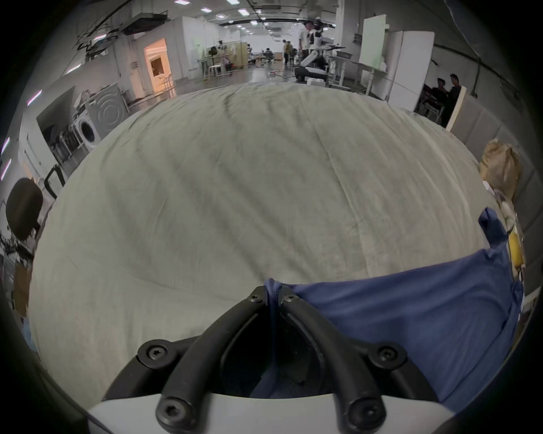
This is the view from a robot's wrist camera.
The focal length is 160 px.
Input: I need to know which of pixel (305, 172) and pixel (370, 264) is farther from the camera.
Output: pixel (305, 172)
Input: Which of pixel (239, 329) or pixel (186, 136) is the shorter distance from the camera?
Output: pixel (239, 329)
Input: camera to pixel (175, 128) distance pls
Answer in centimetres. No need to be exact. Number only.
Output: 29
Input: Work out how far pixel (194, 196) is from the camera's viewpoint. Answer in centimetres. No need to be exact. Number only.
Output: 17
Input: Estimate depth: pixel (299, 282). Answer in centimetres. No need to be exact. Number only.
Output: 12
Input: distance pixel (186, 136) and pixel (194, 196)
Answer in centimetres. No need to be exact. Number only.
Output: 18
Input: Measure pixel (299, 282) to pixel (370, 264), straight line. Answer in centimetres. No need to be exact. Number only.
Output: 7
